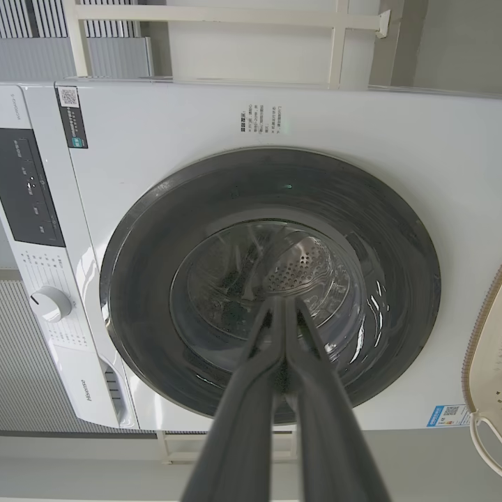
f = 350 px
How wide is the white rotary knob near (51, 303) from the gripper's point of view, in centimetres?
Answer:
About 5.0 cm.
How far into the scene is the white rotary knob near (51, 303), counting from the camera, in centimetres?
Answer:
Its depth is about 48.8 cm.
